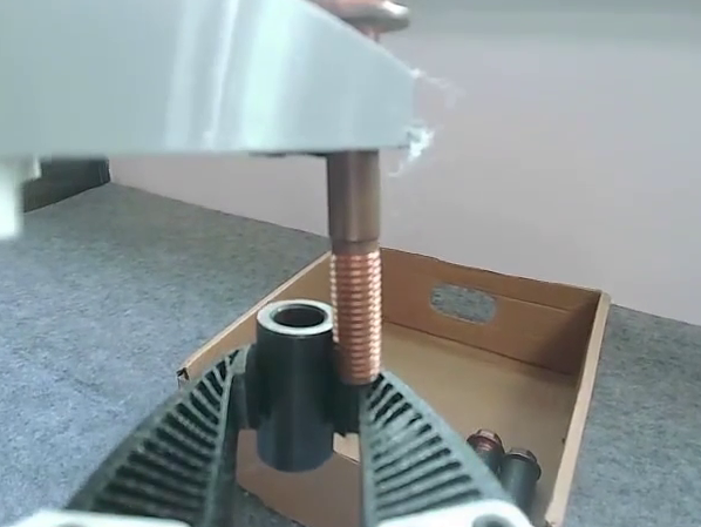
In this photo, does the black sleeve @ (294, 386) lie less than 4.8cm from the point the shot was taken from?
no
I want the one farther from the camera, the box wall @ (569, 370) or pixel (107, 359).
pixel (107, 359)
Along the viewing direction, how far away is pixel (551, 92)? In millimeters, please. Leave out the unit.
388
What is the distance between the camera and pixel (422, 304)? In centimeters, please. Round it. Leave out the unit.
38
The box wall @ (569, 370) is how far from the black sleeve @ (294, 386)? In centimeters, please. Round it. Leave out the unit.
28
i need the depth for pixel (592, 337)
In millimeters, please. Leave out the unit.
288
